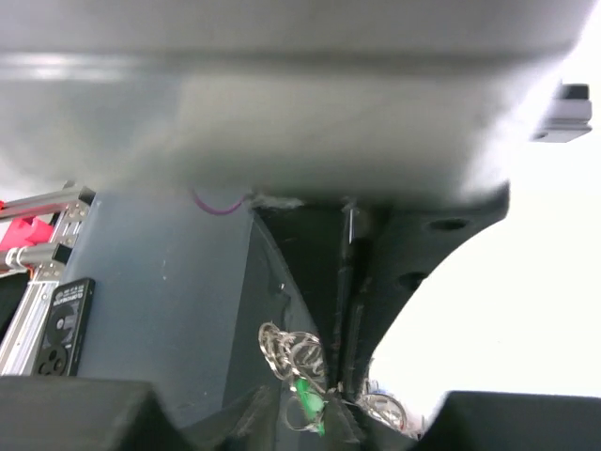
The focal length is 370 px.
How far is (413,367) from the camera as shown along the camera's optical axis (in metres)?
0.334

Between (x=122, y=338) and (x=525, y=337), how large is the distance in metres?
0.480

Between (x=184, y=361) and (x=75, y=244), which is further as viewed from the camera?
(x=75, y=244)

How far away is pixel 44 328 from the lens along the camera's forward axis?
58.1cm

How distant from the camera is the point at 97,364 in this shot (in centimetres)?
50.5

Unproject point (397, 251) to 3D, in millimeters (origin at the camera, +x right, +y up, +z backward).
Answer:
(23, -6, -86)

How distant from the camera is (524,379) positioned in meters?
0.294

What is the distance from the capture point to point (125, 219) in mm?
625

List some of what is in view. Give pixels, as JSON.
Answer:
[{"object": "green key", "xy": [308, 399]}]

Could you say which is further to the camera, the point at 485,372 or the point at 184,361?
the point at 184,361

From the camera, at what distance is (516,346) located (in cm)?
30.6

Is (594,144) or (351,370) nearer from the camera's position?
(351,370)

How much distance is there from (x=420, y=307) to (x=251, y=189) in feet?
1.062

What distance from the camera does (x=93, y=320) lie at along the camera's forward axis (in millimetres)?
547

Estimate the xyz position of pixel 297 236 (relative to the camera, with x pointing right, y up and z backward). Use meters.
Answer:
(0.000, -0.003, -0.086)

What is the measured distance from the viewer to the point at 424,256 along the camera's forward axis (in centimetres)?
8.8

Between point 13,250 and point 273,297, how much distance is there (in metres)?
0.645

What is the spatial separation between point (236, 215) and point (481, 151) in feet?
1.554
